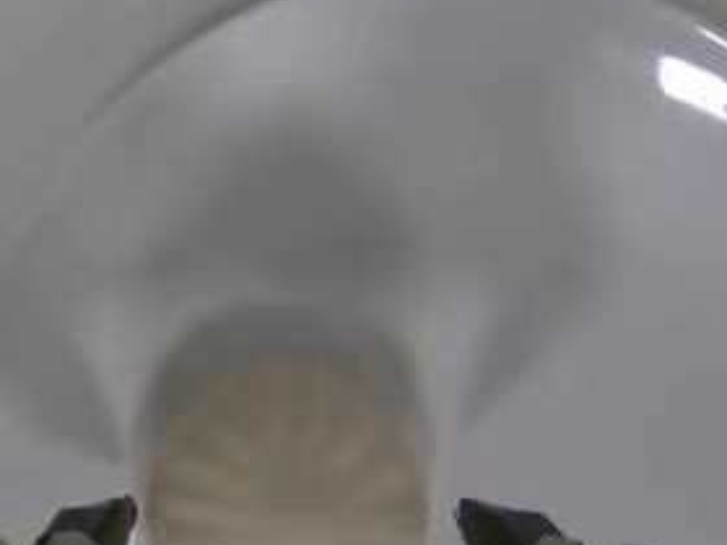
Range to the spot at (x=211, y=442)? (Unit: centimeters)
24.0 cm

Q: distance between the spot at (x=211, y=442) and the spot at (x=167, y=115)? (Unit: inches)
3.7 in

